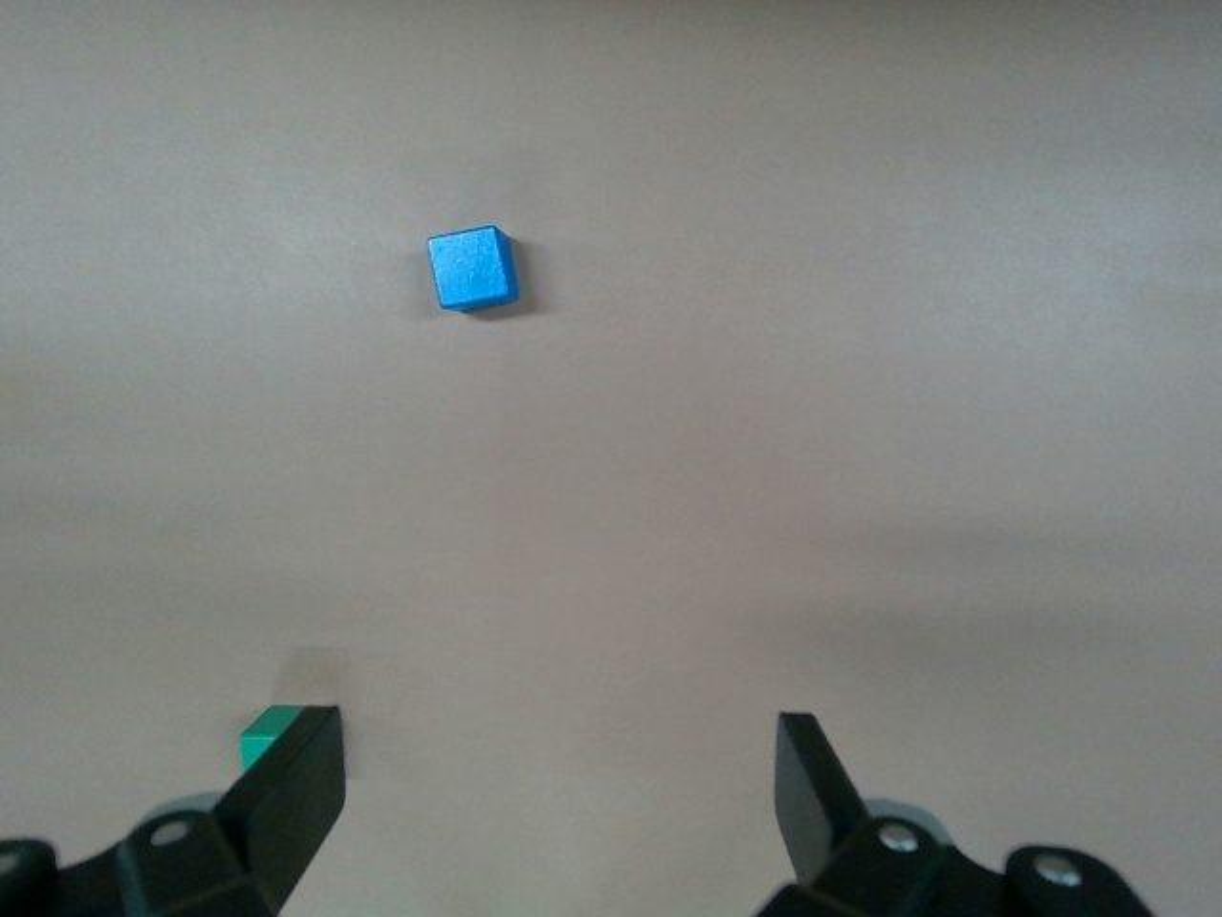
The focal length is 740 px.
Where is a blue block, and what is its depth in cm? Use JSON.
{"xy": [472, 258], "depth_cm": 50.6}
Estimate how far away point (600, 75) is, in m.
0.528
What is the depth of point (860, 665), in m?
0.589
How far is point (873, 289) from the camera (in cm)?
54.3
